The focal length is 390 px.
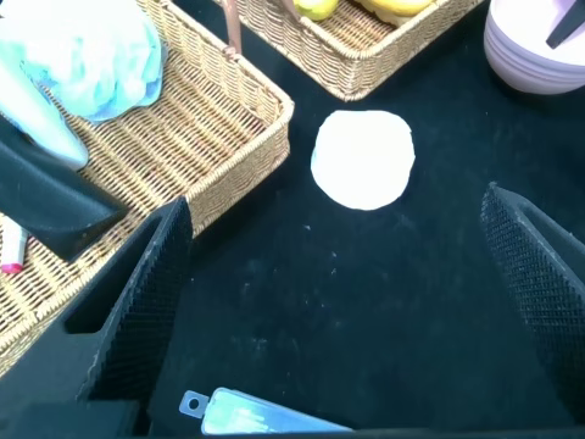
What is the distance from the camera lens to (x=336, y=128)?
384 mm

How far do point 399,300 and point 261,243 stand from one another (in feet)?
0.44

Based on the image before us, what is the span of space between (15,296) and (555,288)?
0.39m

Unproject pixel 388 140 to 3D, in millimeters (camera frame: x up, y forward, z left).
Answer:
(77, 381, -94)

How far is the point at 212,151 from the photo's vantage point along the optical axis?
391mm

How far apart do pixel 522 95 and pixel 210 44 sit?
36.5cm

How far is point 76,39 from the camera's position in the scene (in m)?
0.31

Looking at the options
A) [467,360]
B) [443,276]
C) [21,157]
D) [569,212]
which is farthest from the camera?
[569,212]

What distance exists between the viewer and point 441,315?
1.130 feet

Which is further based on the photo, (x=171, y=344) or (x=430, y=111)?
(x=430, y=111)

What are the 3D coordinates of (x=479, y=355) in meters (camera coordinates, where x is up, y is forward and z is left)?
(-0.116, 0.331, -0.161)

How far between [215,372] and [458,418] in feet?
0.65

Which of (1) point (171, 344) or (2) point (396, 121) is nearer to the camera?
(1) point (171, 344)

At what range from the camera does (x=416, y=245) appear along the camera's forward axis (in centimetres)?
37.2

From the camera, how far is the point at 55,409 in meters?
0.06

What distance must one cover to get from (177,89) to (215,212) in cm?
15.5

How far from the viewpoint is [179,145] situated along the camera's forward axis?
1.285 feet

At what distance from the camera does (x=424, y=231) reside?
1.243 feet

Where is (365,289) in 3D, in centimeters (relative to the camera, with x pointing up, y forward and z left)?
(-6.3, 35.3, -6.6)

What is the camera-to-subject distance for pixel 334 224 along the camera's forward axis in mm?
379

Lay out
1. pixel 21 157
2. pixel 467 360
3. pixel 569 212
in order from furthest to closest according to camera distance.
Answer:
pixel 569 212, pixel 467 360, pixel 21 157

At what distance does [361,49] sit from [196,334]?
1.229 feet
